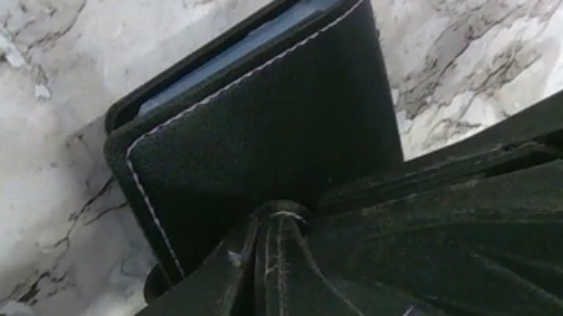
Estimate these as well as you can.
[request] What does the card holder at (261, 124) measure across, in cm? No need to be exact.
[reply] 4 cm
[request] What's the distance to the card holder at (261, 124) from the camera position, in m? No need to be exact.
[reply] 0.15 m
